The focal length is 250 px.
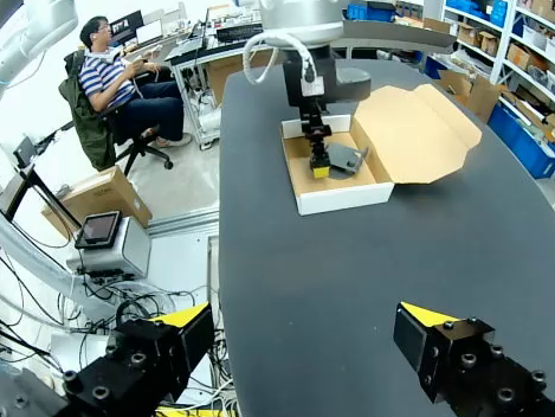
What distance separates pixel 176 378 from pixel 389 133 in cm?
42.9

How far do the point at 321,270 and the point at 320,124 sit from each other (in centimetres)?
18.9

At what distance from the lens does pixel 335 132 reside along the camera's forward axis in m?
0.479

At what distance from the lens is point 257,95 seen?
0.627 m

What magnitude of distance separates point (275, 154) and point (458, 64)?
10.399 ft

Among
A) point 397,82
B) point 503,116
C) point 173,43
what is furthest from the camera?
point 173,43

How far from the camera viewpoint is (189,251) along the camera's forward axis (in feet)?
3.741

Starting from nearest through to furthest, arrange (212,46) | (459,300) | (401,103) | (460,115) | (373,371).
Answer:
(373,371), (459,300), (460,115), (401,103), (212,46)

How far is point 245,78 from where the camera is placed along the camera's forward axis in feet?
2.366

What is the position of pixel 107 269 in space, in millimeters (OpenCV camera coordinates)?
(-816, 268, 951)

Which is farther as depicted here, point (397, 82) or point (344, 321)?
point (397, 82)

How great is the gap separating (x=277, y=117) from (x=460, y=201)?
0.415 meters

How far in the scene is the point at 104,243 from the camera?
35.13 inches

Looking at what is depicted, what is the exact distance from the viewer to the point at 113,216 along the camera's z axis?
98.2 centimetres

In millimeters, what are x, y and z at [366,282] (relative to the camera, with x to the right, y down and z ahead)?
(108, 91, 283)

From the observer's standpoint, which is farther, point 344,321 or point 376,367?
point 344,321

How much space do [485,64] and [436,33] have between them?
1386 millimetres

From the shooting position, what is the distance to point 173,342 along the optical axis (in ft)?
0.237

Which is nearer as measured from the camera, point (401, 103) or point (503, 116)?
point (401, 103)

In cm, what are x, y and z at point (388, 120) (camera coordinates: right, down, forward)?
(19.5, -16.2, 39.6)

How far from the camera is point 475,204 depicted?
334 mm

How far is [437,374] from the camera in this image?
0.183 feet

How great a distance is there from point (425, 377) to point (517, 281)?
0.357 m
